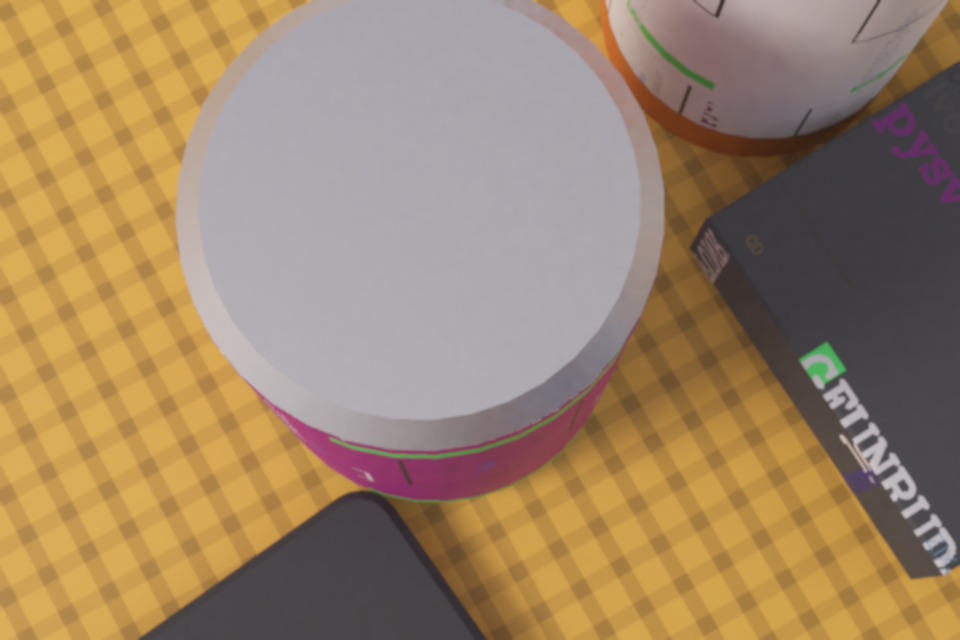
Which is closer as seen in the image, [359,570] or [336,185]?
[336,185]

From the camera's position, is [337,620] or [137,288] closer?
[337,620]

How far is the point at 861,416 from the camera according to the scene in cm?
33.7

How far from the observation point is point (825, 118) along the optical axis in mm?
352

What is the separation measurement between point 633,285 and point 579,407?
0.110 feet

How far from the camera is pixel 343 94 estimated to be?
0.263m

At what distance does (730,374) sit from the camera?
1.202ft

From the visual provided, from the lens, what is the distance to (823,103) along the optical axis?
0.339 metres

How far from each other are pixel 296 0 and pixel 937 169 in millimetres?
141

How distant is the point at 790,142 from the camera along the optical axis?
365 millimetres

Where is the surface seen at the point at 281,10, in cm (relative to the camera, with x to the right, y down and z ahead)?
(-4.3, -6.8, 38.1)

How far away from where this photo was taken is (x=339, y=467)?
33.0 centimetres

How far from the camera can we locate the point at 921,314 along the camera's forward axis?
1.116ft

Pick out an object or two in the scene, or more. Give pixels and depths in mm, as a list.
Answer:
- can [422,235]: 259 mm

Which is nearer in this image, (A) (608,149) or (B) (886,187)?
(A) (608,149)

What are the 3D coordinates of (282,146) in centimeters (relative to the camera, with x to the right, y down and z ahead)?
(-3.0, -2.6, 26.1)

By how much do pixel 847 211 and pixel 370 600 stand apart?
0.122 metres

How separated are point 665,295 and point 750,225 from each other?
0.032 meters
